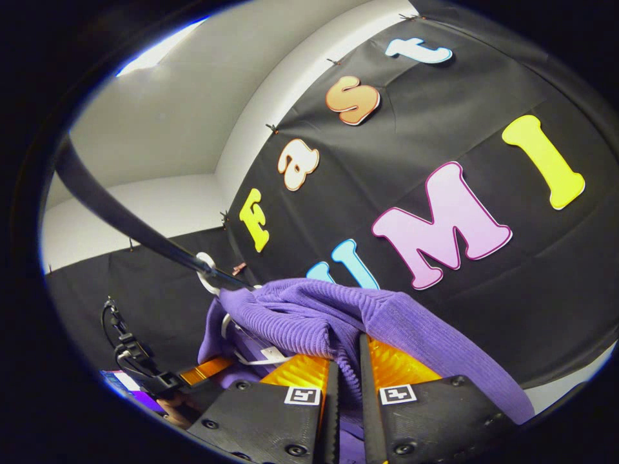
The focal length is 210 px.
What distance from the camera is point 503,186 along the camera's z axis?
1.067 feet

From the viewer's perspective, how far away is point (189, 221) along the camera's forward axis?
1.878 meters

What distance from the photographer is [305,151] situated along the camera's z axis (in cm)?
80.4

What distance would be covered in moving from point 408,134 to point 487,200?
12.44 inches

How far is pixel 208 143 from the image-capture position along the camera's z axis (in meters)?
2.041

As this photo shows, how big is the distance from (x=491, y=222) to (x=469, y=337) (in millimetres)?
397

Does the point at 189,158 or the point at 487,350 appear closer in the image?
the point at 487,350

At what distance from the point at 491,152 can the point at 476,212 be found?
19.4 cm

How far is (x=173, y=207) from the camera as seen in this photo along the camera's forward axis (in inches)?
75.41

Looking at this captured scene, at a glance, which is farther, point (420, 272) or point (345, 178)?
point (345, 178)

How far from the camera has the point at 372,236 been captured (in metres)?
0.625

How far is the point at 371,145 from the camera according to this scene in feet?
1.939

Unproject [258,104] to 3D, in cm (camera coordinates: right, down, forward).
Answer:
(-58.9, -144.5, 166.8)

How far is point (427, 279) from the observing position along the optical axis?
19.84 inches

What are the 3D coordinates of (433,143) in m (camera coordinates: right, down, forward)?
(0.330, -0.288, 0.448)

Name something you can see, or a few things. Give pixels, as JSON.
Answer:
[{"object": "rail", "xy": [126, 222]}, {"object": "hanger hook", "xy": [206, 283]}, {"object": "sweater", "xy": [320, 316]}]

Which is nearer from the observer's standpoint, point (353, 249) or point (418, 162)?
point (418, 162)

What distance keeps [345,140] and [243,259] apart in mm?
1003
